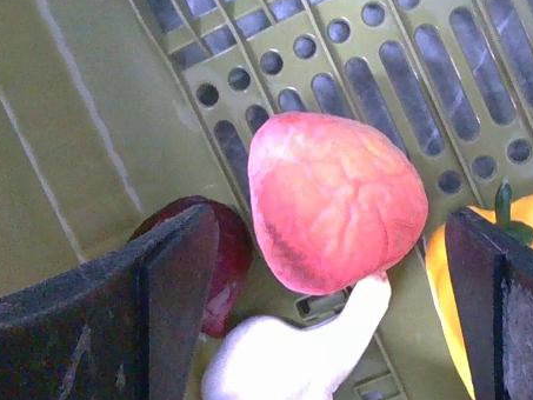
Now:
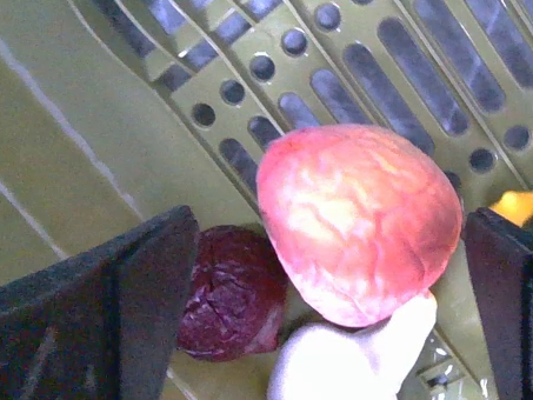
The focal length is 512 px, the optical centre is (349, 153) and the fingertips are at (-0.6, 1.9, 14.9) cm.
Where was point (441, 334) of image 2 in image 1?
[383, 344]
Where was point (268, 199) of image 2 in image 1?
[260, 157]
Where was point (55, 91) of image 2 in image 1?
[77, 45]
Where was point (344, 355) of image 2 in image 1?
[291, 344]
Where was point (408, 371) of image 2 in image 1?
[349, 372]
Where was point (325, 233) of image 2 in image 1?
[308, 190]
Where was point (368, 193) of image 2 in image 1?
[352, 163]
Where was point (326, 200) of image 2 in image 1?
[314, 162]
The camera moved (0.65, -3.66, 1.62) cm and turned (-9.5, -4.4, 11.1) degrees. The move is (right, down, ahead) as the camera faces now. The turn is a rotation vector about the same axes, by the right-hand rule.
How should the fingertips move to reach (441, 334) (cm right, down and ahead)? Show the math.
Same point in image 1: (383, 344)
Lens distortion: small
Corrected for the turn = (383, 344) rotated by (9.5, 4.4, -11.1) degrees = (447, 241)
Disparity in y = 241 - 334 = -93 px
Pixels from centre = 241 - 153 = 88 px
Depth = (focal length × move down - pixels from centre × move ahead) / disparity = (512 × (-3.66) - 88 × 1.62) / (-93) = (-1873.92 - 142.56) / (-93) = -2016.48 / (-93) = 21.7 cm
Right of the camera = (x - centre x) × depth / focal length = (441 - 349) × 21.7 / 512 = 3.9 cm
Down from the camera = (y - centre y) × depth / focal length = (334 - 153) × 21.7 / 512 = 7.7 cm
Offset = (right, down, depth) - fingertips = (3.9, 7.7, 21.7) - (-0.6, 1.9, 14.9) = (4.5, 5.8, 6.8) cm
Between the fingers? no
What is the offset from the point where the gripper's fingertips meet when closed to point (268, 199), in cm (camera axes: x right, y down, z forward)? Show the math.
Same point in image 1: (260, 157)
Lens distortion: small
Corrected for the turn = (260, 157) rotated by (9.5, 4.4, -11.1) degrees = (293, 86)
Disparity in y = 86 - 199 = -113 px
Pixels from centre = 86 - 153 = -67 px
Depth = (focal length × move down - pixels from centre × move ahead) / disparity = (512 × (-3.66) - (-67) × 1.62) / (-113) = (-1873.92 - (-108.54)) / (-113) = -1765.38 / (-113) = 15.6 cm
Right of the camera = (x - centre x) × depth / focal length = (268 - 349) × 15.6 / 512 = -2.5 cm
Down from the camera = (y - centre y) × depth / focal length = (199 - 153) × 15.6 / 512 = 1.4 cm
Offset = (right, down, depth) - fingertips = (-2.5, 1.4, 15.6) - (-0.6, 1.9, 14.9) = (-1.9, -0.5, 0.7) cm
Between the fingers? maybe
